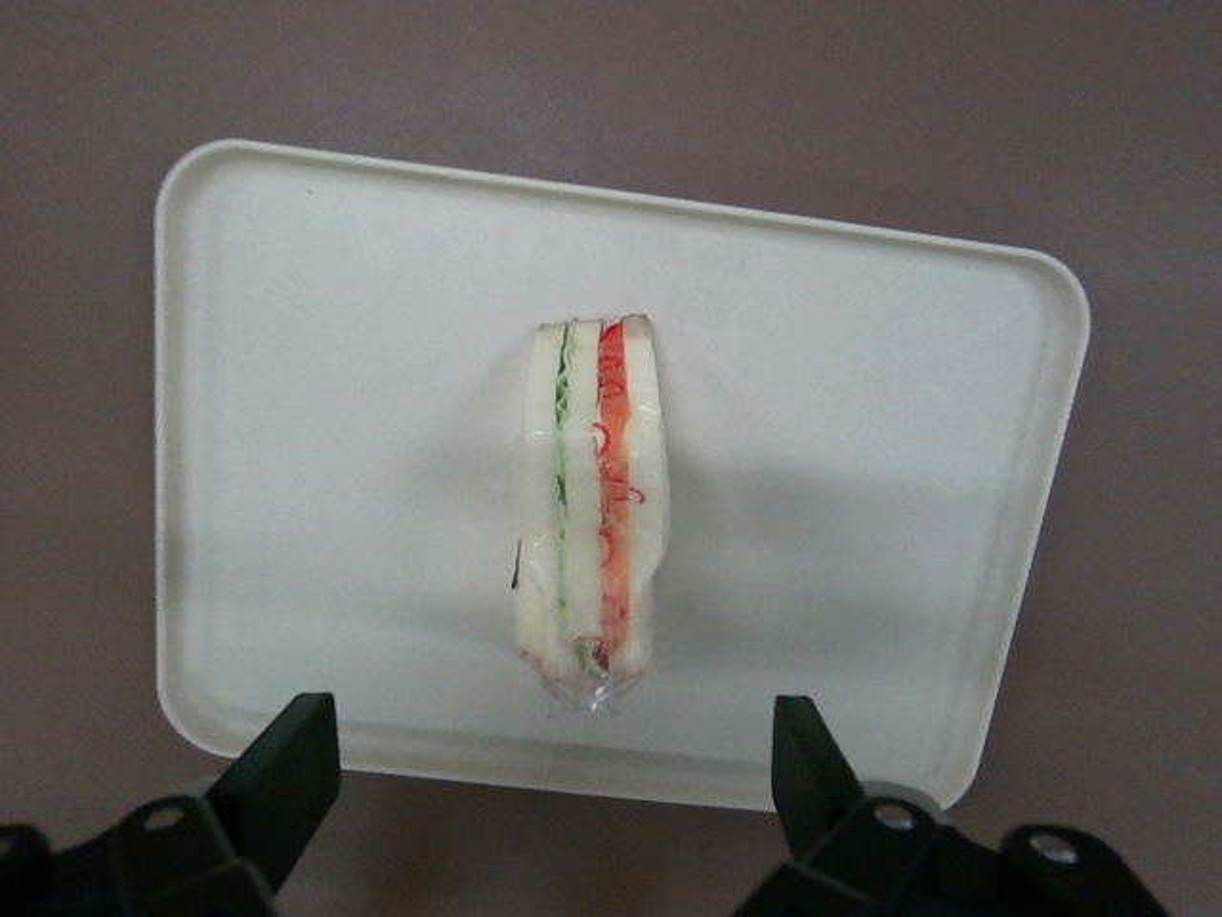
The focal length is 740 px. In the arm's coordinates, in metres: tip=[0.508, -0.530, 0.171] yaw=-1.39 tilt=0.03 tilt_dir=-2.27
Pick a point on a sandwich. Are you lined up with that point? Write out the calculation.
Sandwich: at (589, 518)
Where the gripper would land: (572, 591)
Gap right in the image: about 0.005 m
Gap up in the image: about 0.021 m
Image right, in the arm's axes = (cos(yaw), sin(yaw)) = (cos(-1.39), sin(-1.39)) = (0.180, -0.984)
Image up, in the arm's axes = (-sin(yaw), cos(yaw)) = (0.984, 0.180)
Move = gap right * image right + gap up * image up = 0.005 * (0.180, -0.984) + 0.021 * (0.984, 0.180) = (0.022, -0.001) m
Goal = tip + move = (0.508, -0.530) + (0.022, -0.001) = (0.530, -0.531) m
Distance to move = sqrt(0.022^2 + (-0.001)^2) = 0.022 m
Lined up (within 0.02 m)? 0.022 >= 0.02, so no
